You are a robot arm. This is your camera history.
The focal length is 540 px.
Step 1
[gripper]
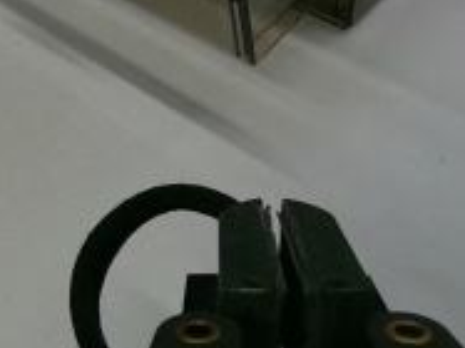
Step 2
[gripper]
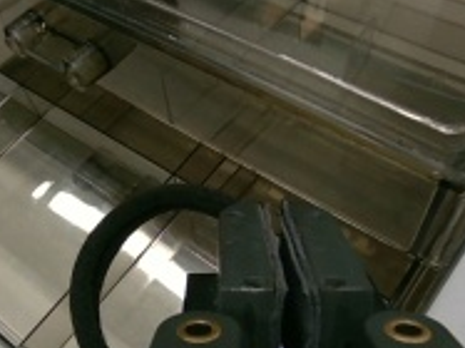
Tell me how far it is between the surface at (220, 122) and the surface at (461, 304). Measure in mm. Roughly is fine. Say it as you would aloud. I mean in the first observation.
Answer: one hundred twelve millimetres
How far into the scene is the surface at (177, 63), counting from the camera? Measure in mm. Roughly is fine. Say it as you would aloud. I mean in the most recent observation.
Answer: one hundred twenty-six millimetres
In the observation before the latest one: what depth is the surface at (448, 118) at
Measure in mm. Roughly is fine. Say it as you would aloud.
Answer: two hundred fourteen millimetres
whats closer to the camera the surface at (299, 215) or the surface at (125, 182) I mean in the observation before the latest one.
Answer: the surface at (299, 215)
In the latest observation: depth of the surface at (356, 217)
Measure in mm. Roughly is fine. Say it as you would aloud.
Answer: one hundred twenty-four millimetres
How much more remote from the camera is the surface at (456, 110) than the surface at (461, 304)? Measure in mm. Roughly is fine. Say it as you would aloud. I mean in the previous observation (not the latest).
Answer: forty-four millimetres
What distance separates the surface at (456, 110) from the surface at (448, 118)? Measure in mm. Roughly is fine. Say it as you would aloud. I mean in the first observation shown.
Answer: five millimetres
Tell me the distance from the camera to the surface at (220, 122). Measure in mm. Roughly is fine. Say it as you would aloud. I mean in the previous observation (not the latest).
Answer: two hundred twenty-one millimetres
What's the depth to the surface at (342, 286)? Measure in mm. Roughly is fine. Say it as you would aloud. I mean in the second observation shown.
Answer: seventy-seven millimetres
